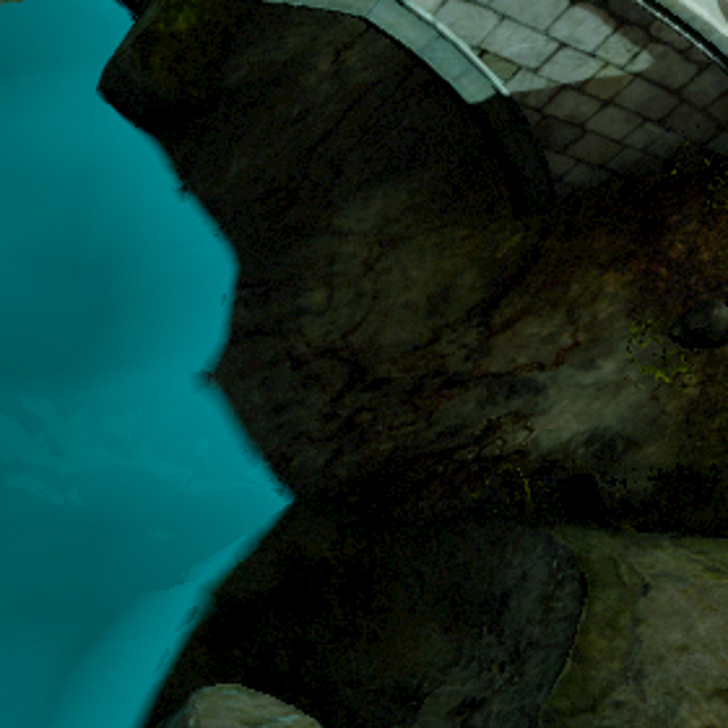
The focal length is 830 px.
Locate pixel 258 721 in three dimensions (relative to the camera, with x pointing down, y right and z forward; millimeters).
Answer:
(3286, -962, 7748)

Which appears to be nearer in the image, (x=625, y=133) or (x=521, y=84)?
(x=521, y=84)

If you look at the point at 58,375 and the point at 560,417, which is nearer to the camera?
the point at 560,417

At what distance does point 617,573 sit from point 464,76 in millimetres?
5917

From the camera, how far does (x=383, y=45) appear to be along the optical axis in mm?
12822

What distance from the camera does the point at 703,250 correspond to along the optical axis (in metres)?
10.9

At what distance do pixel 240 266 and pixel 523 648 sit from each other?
310 inches

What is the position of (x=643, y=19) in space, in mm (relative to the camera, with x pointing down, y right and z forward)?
(-3582, 2907, 8510)

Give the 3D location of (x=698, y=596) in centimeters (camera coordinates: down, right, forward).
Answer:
(246, 355, 879)

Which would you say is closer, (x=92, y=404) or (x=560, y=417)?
(x=560, y=417)

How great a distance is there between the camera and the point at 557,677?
8.65 meters

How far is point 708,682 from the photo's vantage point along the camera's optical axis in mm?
7881

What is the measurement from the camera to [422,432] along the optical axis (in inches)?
475

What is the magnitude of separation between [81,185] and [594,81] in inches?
380

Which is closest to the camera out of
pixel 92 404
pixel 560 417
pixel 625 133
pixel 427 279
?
pixel 625 133

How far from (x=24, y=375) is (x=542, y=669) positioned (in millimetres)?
9688

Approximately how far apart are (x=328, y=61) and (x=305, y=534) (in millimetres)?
7469

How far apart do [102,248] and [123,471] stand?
4362 millimetres

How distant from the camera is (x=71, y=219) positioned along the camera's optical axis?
15114mm

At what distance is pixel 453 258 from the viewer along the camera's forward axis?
12.2 meters

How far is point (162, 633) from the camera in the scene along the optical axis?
39.1 ft

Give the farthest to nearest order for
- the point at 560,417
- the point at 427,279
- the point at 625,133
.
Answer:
the point at 427,279
the point at 560,417
the point at 625,133

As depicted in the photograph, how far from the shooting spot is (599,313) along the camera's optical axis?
1119 centimetres
